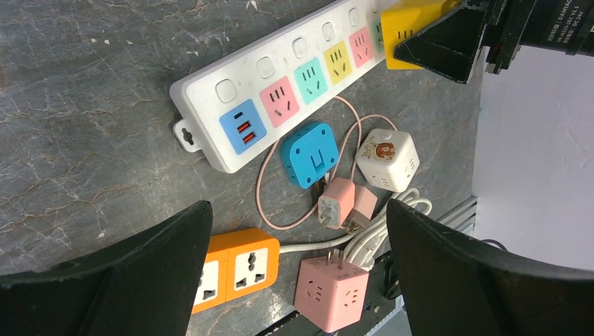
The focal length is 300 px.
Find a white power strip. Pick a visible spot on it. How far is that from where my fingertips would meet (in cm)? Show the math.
Where the fingertips would meet: at (297, 206), depth ≈ 14.9 cm
White power strip: at (248, 97), depth ≈ 24.0 cm
Ahead = object depth - fingertip depth = 24.0 - 14.9 = 9.1 cm
Right of the fingertips ≈ -4.1 cm
Down from the fingertips ≈ -7.5 cm
Straight-line distance = sqrt(ahead^2 + right^2 + down^2) = sqrt(9.1^2 + (-4.1)^2 + (-7.5)^2) = 12.5 cm
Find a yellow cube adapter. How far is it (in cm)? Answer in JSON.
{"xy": [411, 14], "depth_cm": 27.9}
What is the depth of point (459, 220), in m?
0.696
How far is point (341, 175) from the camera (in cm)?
38.1
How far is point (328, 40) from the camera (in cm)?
28.9
